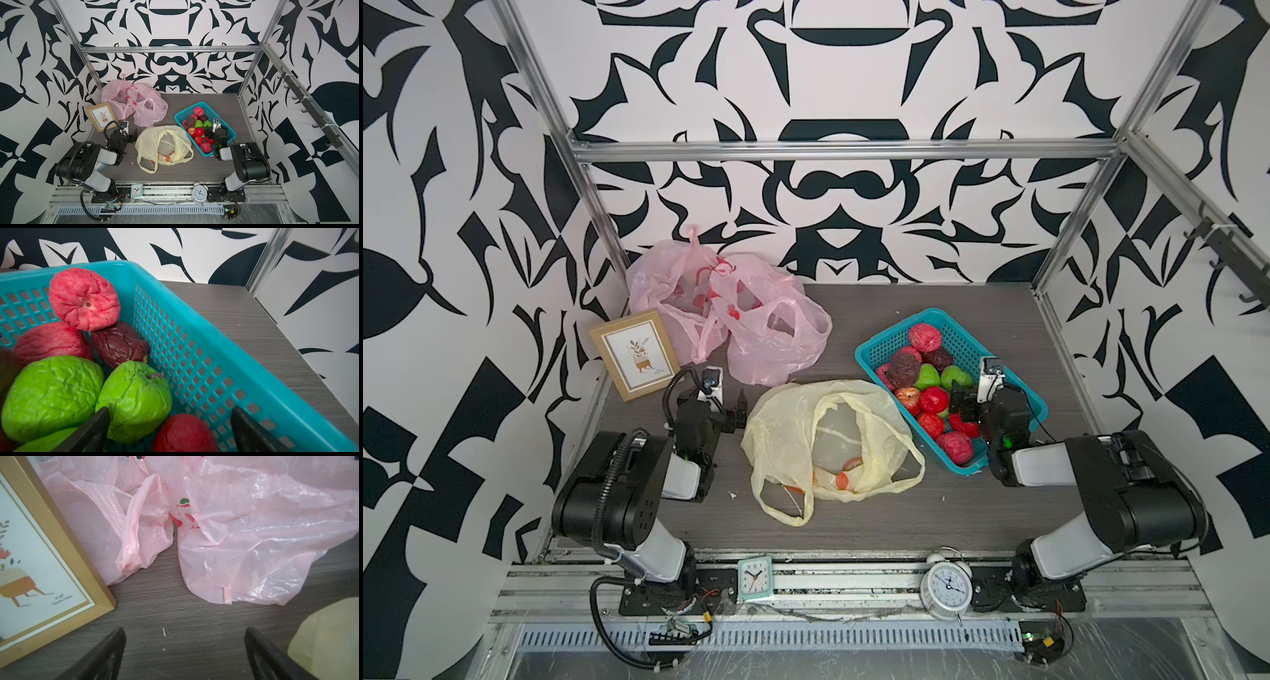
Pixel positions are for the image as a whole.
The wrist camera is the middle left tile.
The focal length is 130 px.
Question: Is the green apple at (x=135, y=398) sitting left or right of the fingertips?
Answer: left

